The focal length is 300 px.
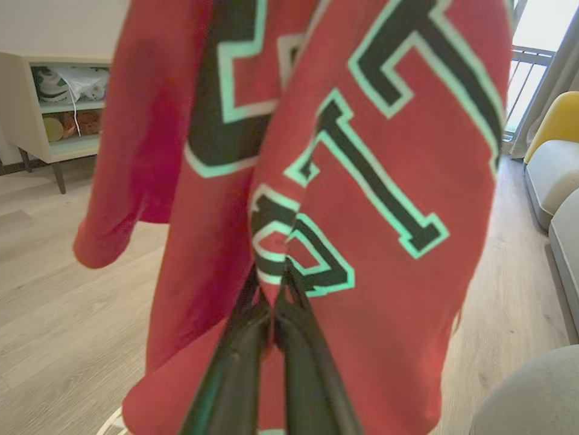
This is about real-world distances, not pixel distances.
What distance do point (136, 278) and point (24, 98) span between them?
2.828 ft

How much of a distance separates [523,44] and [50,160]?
393.1cm

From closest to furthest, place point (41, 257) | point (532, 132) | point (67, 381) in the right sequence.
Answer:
point (67, 381), point (41, 257), point (532, 132)

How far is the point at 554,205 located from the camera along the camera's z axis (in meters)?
1.47

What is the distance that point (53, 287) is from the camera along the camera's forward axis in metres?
0.76

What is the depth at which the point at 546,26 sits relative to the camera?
276.8cm

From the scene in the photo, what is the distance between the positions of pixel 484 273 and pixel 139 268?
47.22 inches

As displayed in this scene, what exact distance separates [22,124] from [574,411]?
5.572 ft

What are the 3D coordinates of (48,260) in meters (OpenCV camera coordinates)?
(-0.726, 0.131, 0.849)

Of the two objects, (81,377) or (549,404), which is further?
(81,377)

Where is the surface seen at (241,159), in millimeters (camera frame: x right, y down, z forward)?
(-14, -17, 87)

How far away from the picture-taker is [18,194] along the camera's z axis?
1148mm

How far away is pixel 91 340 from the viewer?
25.53 inches

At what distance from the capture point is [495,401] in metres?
0.47

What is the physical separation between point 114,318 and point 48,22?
1.33 metres

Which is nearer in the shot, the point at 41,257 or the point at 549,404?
the point at 549,404

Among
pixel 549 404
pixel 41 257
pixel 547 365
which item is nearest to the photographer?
pixel 549 404

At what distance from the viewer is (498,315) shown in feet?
3.11

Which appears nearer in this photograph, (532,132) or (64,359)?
(64,359)

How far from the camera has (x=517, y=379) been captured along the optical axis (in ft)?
1.47

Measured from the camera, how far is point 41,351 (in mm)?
603

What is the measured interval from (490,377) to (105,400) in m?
0.86

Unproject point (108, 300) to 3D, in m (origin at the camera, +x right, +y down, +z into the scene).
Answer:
(-0.476, 0.219, 0.756)
